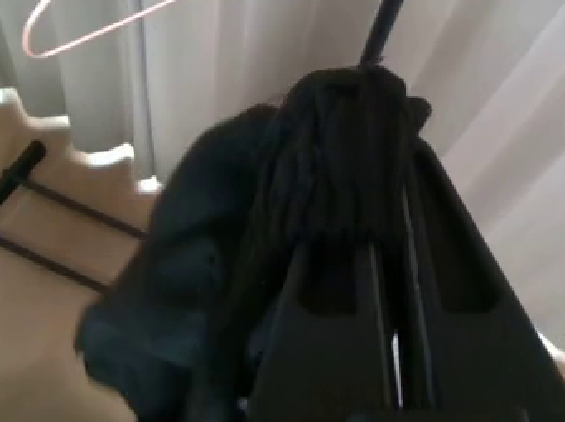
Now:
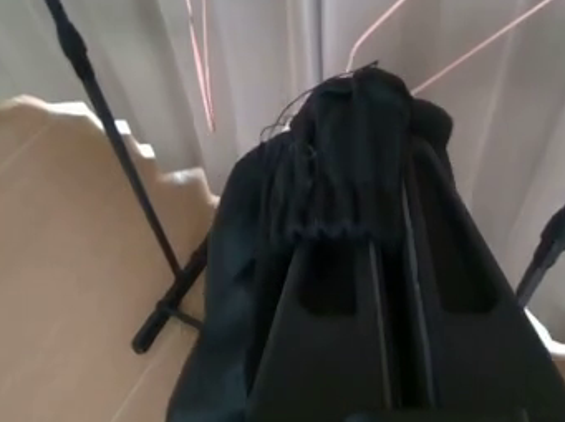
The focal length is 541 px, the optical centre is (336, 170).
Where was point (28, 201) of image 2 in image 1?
out of view
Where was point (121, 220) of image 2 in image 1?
out of view
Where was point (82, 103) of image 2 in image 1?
out of view
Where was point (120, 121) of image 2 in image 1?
out of view
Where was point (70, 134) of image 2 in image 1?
out of view
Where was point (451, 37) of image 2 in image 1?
out of view
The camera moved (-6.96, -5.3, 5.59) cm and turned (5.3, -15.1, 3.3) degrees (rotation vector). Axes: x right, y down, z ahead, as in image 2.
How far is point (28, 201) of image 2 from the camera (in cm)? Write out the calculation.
In image 1: out of view, so can't triangulate
Depth by eye ≈ 162.3 cm
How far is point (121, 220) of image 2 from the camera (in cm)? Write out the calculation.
In image 1: out of view, so can't triangulate
Depth by eye ≈ 157.9 cm
